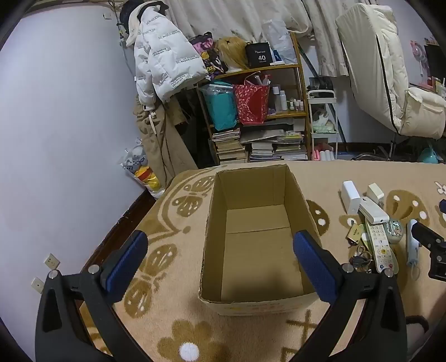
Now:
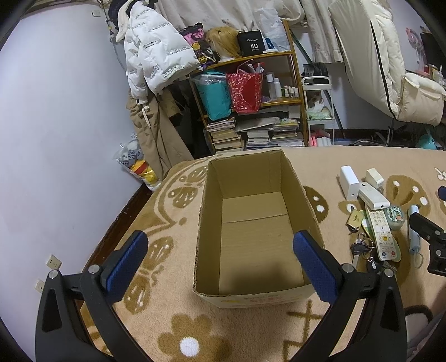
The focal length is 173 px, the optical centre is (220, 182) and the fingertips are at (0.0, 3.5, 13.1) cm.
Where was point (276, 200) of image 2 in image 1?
[279, 213]
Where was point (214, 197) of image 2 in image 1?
[219, 207]
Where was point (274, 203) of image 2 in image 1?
[277, 216]
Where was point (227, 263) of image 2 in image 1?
[229, 272]
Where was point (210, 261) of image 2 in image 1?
[214, 269]
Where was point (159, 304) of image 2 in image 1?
[159, 309]
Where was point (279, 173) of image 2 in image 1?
[283, 187]
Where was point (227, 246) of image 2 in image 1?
[230, 256]
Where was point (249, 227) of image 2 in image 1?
[252, 238]
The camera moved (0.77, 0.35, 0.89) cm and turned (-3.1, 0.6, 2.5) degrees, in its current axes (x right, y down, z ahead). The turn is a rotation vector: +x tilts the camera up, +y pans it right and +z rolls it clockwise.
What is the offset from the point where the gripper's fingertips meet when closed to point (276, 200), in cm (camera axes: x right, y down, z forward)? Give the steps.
Same point in image 1: (279, 213)
Lens distortion: small
Without the rotation = (279, 213) rotated by (3.1, -0.6, -2.5) degrees = (278, 201)
Shift in x = 278 - 276 = 2 px, too small to triangulate
Depth ≈ 35.2 cm
Right of the camera ≈ 11.9 cm
Down from the camera ≈ 4.0 cm
Offset = (right, down, depth) - fingertips = (11.9, 4.0, 35.2) - (0.0, 3.5, 13.1) = (11.9, 0.5, 22.1) cm
Between the fingers? no
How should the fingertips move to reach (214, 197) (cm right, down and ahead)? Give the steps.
Same point in image 1: (219, 207)
Lens distortion: small
Without the rotation = (219, 207) rotated by (3.1, -0.6, -2.5) degrees = (218, 198)
Shift in x = 218 - 214 = 4 px, too small to triangulate
Depth ≈ 31.2 cm
Right of the camera = (x - centre x) · depth / focal length = (214 - 220) · 31.2 / 173 = -1.1 cm
Down from the camera = (y - centre y) · depth / focal length = (197 - 182) · 31.2 / 173 = 2.7 cm
Offset = (right, down, depth) - fingertips = (-1.1, 2.7, 31.2) - (0.0, 3.5, 13.1) = (-1.1, -0.8, 18.1) cm
Between the fingers? no
